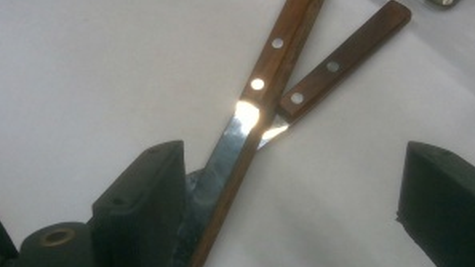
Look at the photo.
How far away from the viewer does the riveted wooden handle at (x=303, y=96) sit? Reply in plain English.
The riveted wooden handle at (x=303, y=96) sits about 17.1 cm away.
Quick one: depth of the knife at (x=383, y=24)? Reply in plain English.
Maybe 18.9 cm.
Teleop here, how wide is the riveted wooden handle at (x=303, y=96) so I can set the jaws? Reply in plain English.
1.4 cm or so.
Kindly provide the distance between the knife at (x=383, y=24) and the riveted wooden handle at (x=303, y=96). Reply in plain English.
Around 6.5 cm.
